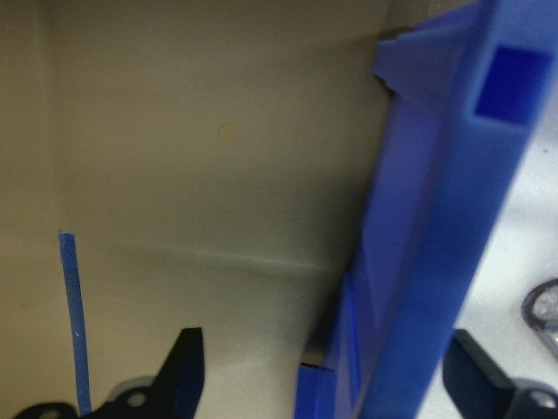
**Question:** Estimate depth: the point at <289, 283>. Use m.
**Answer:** 0.229 meters

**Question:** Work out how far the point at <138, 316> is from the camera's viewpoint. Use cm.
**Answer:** 24.8 centimeters

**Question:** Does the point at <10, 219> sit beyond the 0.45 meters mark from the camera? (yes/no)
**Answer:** No

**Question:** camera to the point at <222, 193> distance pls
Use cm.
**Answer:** 21.4 centimeters

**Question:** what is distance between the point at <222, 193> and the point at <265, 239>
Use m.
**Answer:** 0.034 meters

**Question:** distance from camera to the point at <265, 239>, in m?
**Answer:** 0.221 meters

